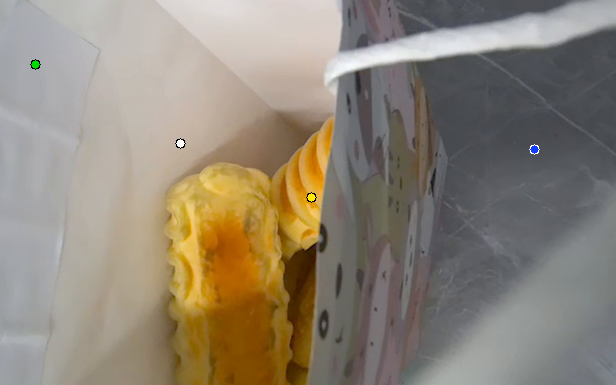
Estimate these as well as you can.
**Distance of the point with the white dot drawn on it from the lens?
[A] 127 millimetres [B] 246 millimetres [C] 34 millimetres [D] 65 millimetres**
B

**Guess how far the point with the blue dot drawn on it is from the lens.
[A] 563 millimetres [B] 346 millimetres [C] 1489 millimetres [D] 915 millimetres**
B

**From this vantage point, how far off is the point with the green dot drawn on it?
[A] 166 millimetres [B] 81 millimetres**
A

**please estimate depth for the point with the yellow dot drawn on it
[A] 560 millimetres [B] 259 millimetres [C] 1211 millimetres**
B

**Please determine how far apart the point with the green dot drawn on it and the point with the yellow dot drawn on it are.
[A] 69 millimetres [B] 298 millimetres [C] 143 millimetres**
C

